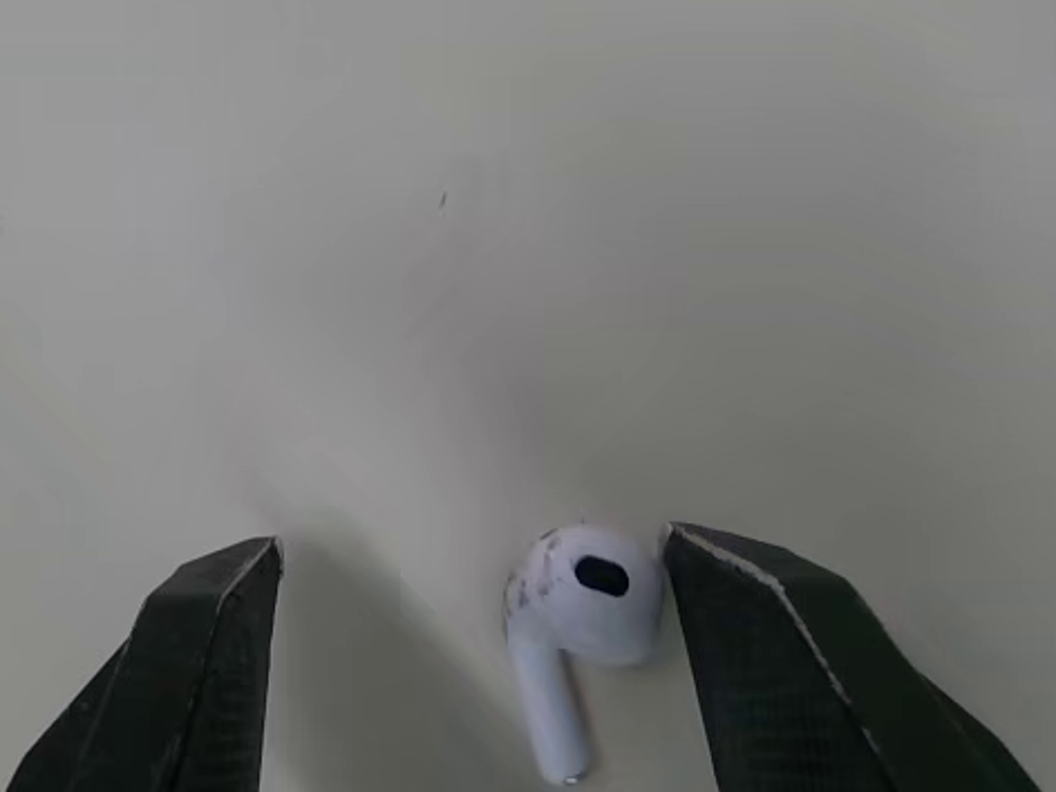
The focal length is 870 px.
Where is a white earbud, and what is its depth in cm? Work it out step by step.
Pixel: (587, 591)
Endpoints: (511, 653), (652, 653)
Size in pixels = 652 - 511 = 141 px
Real size ~ 1.6 cm
Distance from the camera = focal length * real size / size in pixels = 870 * 1.6 / 141 = 9.9 cm
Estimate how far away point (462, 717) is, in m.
0.105
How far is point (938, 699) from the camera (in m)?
0.066
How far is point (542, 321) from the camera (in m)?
0.102
